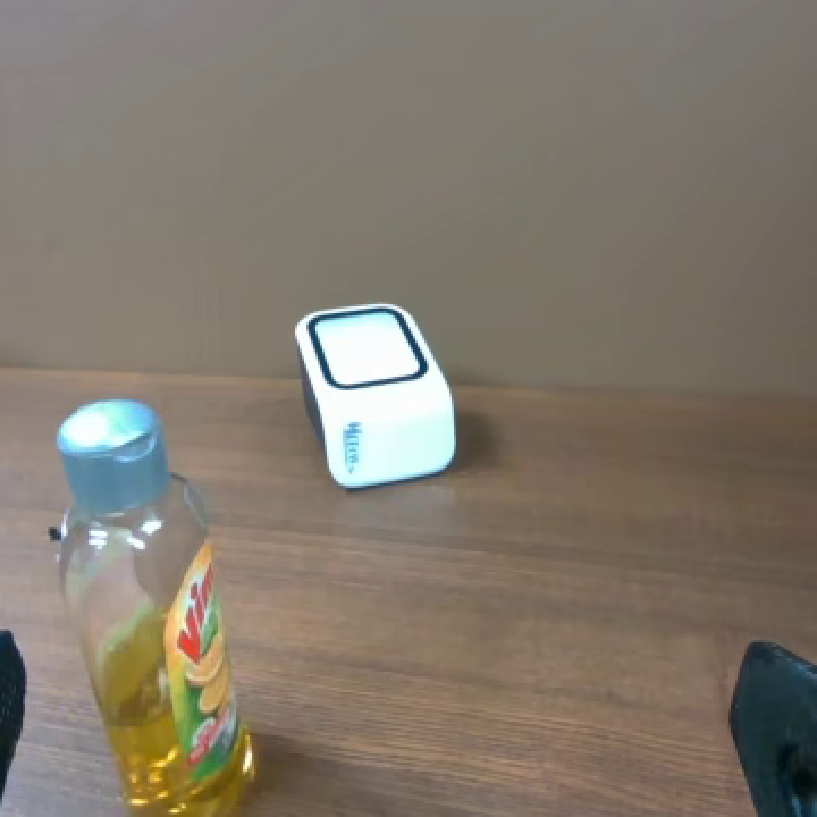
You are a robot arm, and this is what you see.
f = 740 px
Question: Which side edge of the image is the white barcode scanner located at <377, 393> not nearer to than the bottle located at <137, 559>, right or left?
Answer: left

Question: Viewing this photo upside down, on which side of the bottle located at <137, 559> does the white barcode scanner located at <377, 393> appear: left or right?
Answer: left

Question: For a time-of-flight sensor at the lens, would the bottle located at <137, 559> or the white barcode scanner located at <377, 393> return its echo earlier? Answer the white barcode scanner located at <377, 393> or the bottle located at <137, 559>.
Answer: the bottle

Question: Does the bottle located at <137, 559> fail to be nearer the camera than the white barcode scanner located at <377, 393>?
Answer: no

